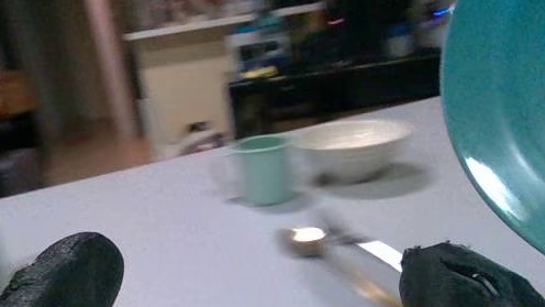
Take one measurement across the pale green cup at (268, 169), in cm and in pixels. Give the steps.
Real span ≈ 7.1 cm
Edges: (239, 172), (290, 168)
Span in pixels = √((290 - 239)² + (172 - 168)²) = 51 px
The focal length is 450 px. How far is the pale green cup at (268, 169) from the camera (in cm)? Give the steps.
Depth = focal length × real span / span in pixels = 450 × 7.1 / 51 = 62.6 cm
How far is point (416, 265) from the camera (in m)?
0.094
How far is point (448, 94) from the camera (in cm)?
21.5
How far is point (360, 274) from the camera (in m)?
0.432
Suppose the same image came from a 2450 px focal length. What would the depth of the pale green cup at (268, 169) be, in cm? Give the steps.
Depth = focal length × real span / span in pixels = 2450 × 7.1 / 51 = 341.1 cm
